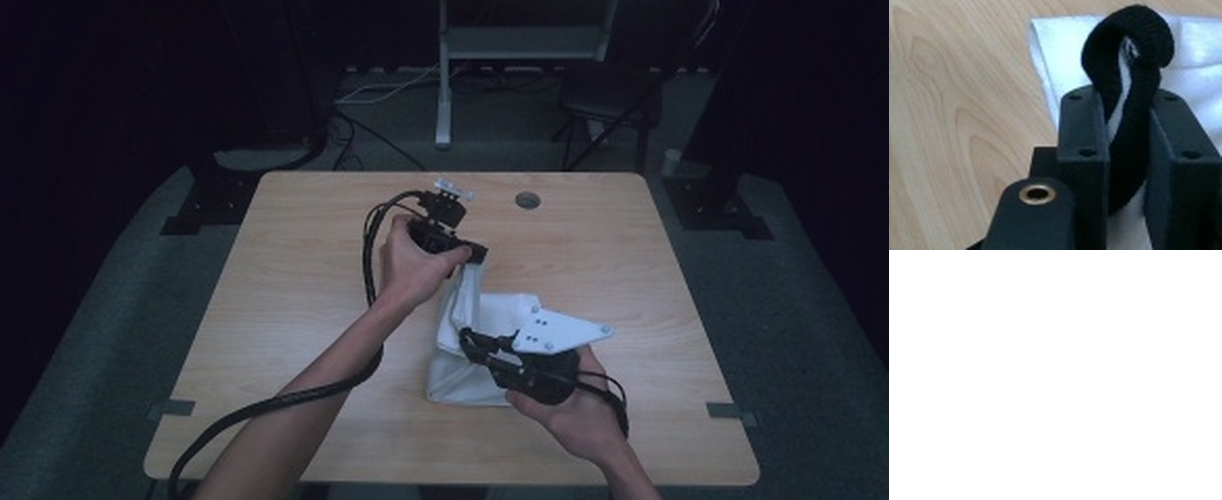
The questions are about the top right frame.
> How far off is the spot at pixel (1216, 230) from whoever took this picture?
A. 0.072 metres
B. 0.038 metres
A.
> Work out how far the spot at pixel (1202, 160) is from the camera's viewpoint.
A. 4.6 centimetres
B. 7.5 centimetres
B.
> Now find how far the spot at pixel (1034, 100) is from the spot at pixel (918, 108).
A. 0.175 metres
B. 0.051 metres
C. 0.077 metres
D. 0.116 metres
C.
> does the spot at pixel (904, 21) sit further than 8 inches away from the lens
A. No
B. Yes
B.
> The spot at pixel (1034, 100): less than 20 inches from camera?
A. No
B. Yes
B.
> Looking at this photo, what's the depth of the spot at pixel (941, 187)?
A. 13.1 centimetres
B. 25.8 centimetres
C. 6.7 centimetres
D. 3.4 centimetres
B.
